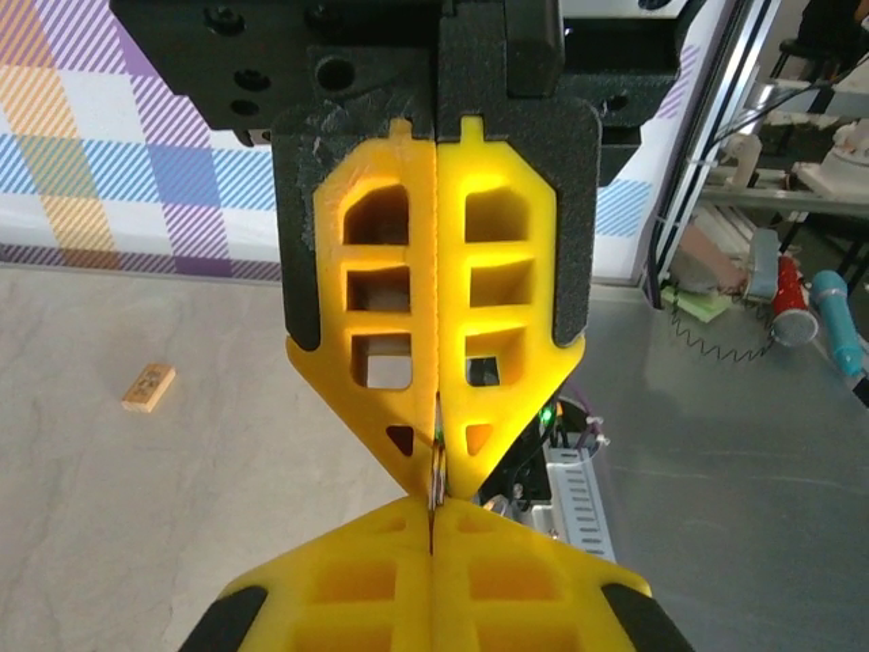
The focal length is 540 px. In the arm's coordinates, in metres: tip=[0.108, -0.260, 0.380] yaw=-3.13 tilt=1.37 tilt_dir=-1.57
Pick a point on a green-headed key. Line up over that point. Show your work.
Green-headed key: pixel (441, 438)
Going straight down, the gripper lands: below the picture
Error right in the picture ≈ 0.001 m
Error up in the picture ≈ 0.012 m
Picture right, in the arm's axes = (cos(yaw), sin(yaw)) = (cos(-3.13), sin(-3.13)) = (-1.000, -0.012)
Picture up, in the arm's axes = (-sin(yaw), cos(yaw)) = (0.012, -1.000)
Move = error right * picture right + error up * picture up = 0.001 * (-1.000, -0.012) + 0.012 * (0.012, -1.000) = (-0.001, -0.012) m
Goal = tip + move = (0.108, -0.260) + (-0.001, -0.012) = (0.107, -0.272) m
Length of the move = sqrt((-0.001)^2 + (-0.012)^2) = 0.012 m
Already lined up (within 0.02 m)? 0.012 < 0.02, so yes
